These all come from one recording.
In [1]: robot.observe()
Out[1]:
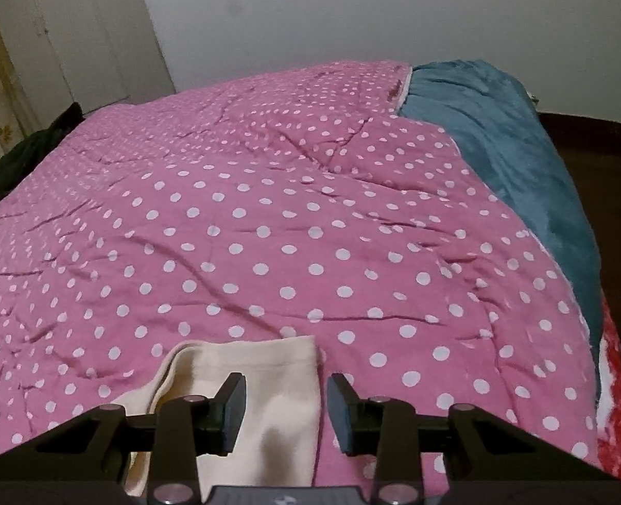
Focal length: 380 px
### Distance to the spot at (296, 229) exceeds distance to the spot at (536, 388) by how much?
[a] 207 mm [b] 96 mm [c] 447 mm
[b]

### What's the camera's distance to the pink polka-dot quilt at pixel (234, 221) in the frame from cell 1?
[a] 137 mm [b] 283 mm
[b]

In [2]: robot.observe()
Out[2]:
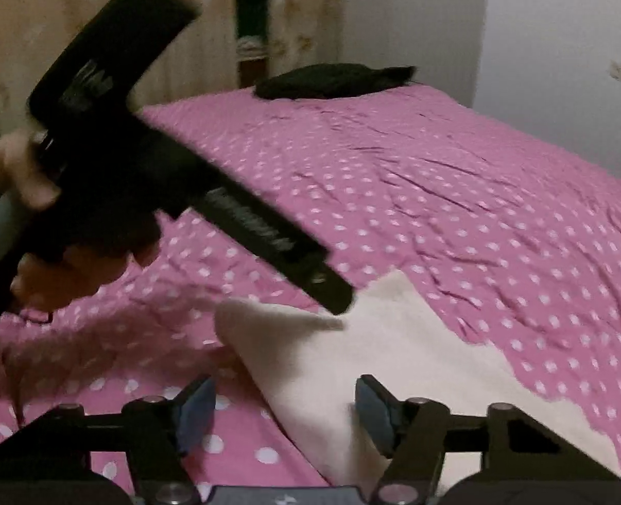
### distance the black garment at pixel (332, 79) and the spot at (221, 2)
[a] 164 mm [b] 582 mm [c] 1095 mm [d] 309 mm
[c]

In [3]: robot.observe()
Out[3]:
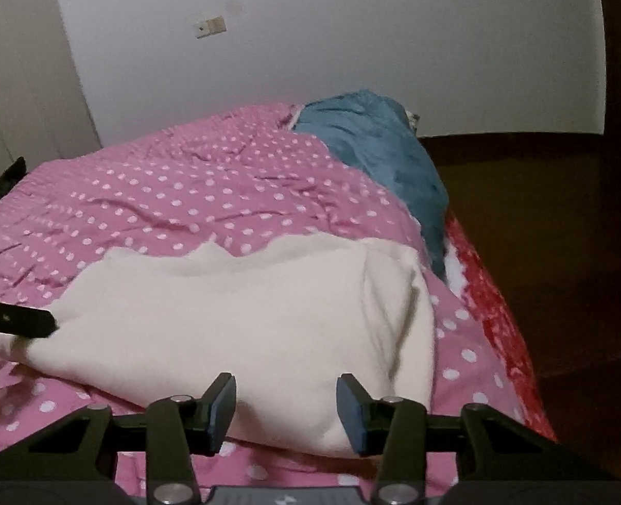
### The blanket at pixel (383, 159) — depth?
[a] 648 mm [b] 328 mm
[a]

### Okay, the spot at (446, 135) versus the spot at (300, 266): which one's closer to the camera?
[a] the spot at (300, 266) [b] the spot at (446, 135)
[a]

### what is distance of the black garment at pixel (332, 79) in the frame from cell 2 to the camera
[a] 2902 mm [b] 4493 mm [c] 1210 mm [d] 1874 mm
[c]

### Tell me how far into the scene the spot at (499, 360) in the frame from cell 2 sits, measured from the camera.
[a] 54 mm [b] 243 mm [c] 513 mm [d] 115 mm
[b]

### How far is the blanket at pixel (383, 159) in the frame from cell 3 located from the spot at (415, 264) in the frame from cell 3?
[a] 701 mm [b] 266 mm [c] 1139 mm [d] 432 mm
[d]

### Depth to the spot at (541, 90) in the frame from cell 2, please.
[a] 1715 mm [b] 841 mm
[a]

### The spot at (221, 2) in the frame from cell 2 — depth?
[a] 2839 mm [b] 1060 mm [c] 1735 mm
[c]

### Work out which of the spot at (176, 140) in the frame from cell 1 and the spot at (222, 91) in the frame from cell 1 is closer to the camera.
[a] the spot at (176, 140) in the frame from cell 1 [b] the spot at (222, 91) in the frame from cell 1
[a]

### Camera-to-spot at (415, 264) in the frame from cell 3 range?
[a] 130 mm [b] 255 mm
[b]

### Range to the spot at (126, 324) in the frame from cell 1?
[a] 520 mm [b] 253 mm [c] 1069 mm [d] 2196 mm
[b]

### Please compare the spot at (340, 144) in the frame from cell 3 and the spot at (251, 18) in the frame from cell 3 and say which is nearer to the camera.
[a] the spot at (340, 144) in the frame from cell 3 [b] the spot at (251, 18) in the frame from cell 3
[a]

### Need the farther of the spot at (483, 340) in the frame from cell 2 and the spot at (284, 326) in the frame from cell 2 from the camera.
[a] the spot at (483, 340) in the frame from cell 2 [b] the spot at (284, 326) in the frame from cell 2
[a]

